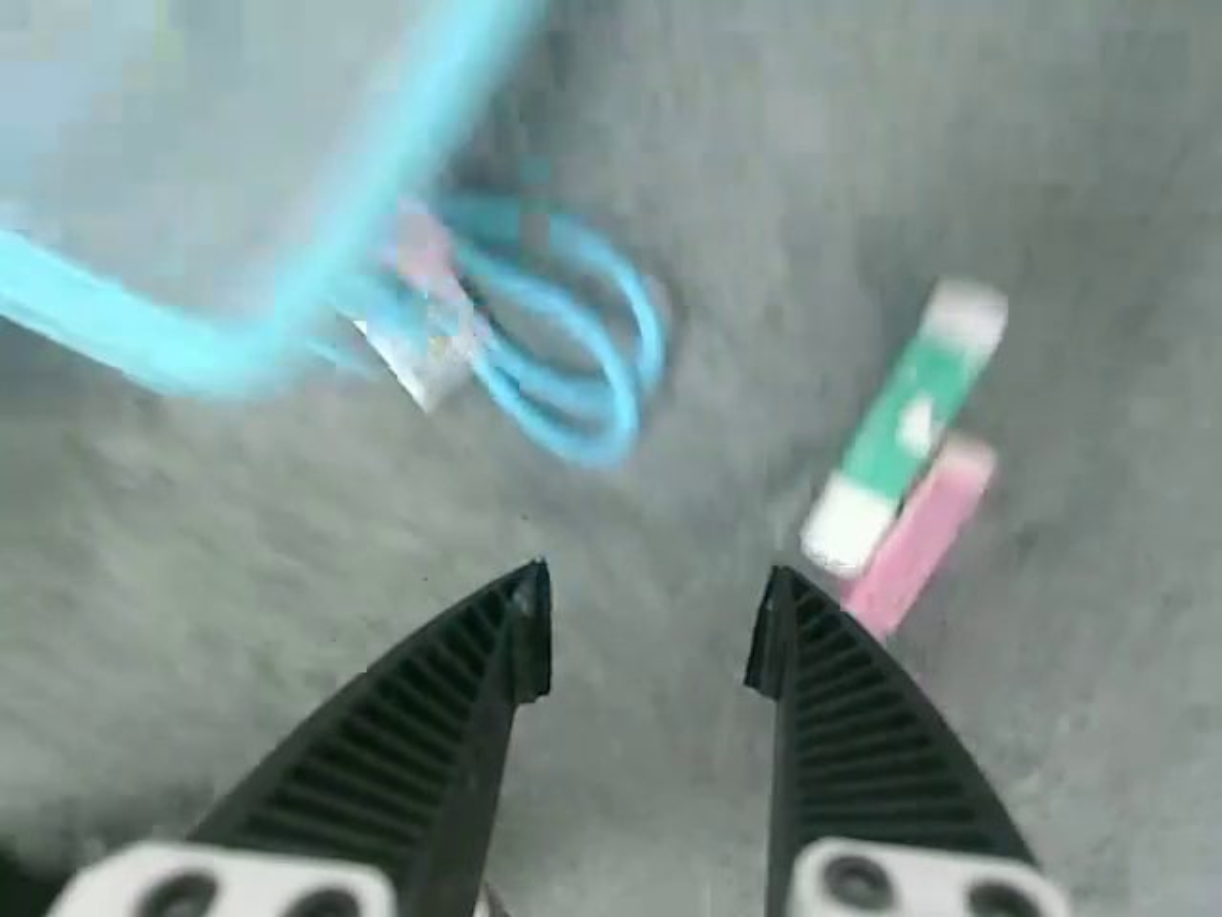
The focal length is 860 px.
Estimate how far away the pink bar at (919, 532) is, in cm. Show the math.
True size ≈ 1.6 cm
Opposite edges: (898, 518), (945, 550)
Size in the image = sqrt((945 - 898)^2 + (550 - 518)^2) = 57 px
Depth = focal length * true size / size in the image = 860 * 1.6 / 57 = 24.1 cm
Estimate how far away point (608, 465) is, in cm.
24.6
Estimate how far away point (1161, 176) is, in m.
0.237
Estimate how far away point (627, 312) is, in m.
0.238
